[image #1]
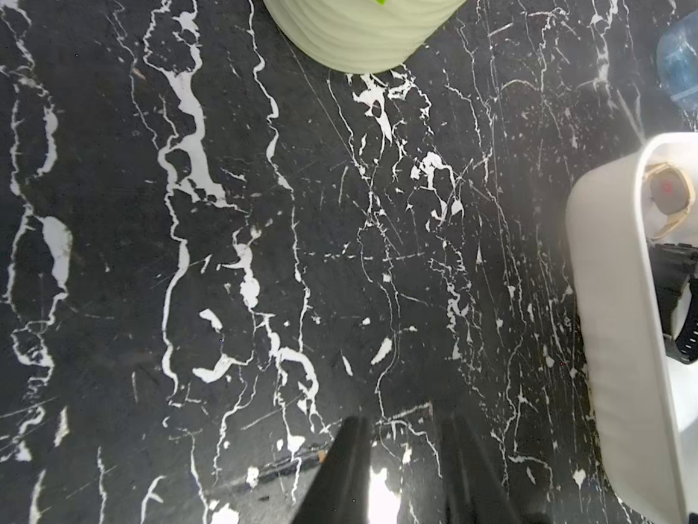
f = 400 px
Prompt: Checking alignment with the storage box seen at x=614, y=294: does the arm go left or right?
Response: right

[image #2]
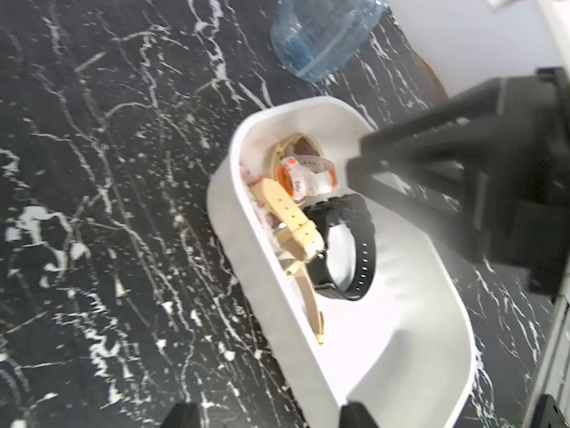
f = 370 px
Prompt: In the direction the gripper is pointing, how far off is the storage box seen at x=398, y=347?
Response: about 18.8 cm

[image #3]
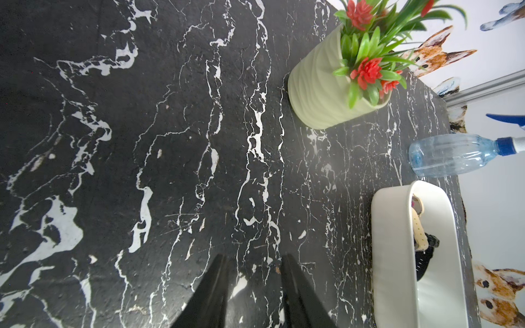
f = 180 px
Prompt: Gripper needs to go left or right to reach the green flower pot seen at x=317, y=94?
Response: right

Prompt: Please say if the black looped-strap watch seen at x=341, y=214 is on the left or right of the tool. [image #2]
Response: right

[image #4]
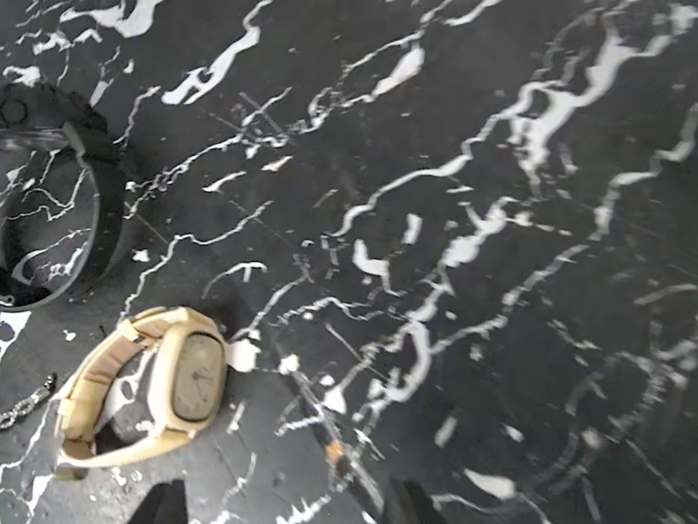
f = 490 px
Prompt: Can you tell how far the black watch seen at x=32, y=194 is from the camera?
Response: about 22.2 cm

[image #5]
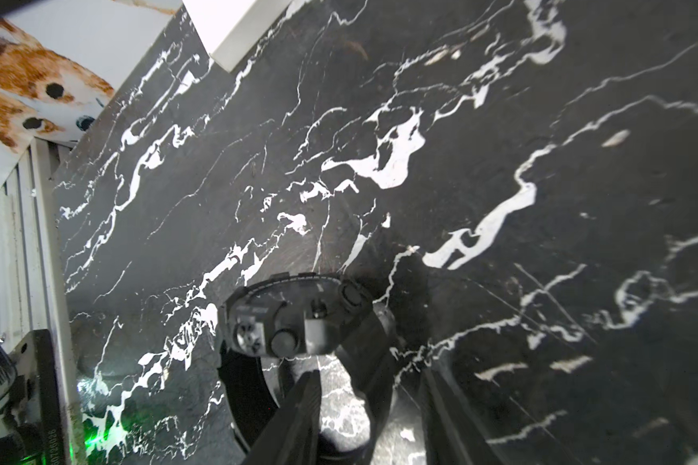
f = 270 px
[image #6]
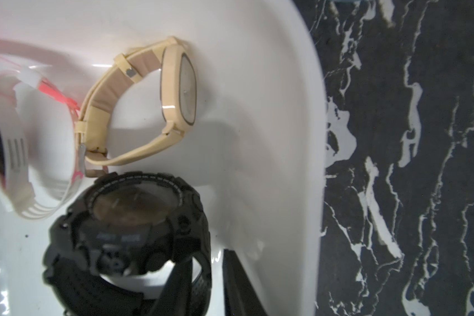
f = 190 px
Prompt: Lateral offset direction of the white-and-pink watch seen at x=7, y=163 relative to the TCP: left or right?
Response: left

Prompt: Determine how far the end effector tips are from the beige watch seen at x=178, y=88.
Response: about 8.0 cm

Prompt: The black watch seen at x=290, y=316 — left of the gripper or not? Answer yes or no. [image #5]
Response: yes

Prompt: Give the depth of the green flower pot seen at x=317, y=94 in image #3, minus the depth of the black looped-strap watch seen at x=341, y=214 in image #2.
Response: -8.4 cm

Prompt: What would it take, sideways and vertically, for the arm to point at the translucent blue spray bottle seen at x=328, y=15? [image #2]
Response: right by 5.0 cm / up by 8.2 cm

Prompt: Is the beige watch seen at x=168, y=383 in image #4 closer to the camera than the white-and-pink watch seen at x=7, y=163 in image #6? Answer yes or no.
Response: no

